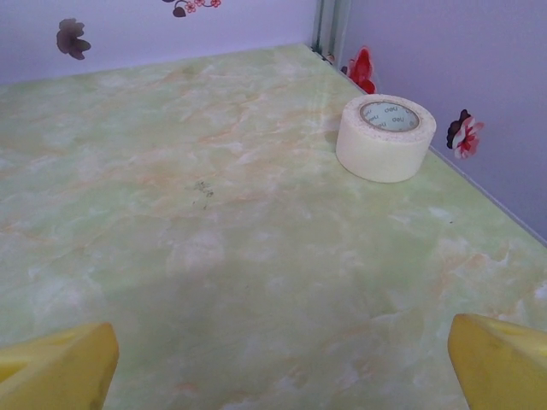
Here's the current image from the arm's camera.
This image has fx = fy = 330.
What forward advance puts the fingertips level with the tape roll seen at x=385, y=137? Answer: 15.5 cm
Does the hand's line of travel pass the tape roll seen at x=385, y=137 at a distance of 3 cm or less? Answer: no
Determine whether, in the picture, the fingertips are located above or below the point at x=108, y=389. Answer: above
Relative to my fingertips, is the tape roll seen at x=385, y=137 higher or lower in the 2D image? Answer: higher
